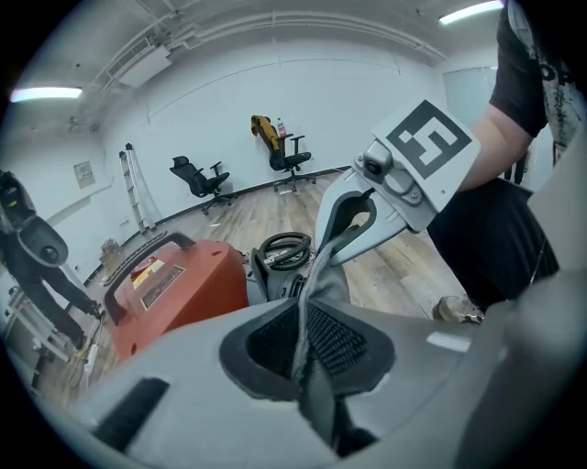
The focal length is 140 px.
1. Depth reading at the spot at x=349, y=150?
About 223.2 centimeters.
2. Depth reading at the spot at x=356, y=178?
About 14.6 centimeters.
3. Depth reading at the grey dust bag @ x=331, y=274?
About 14.8 centimeters.
